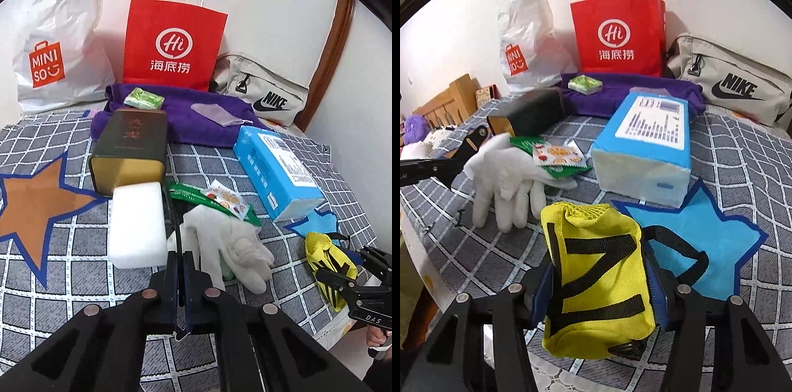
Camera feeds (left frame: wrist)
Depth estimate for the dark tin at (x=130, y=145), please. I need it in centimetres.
17.8 cm
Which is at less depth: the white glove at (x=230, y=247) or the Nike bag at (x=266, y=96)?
The white glove
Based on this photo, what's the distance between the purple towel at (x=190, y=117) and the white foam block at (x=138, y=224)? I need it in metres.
0.294 m
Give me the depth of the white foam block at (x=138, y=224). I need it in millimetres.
155 mm
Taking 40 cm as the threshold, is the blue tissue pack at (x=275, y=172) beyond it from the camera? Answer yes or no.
No
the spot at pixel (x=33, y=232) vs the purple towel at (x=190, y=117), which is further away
The purple towel at (x=190, y=117)
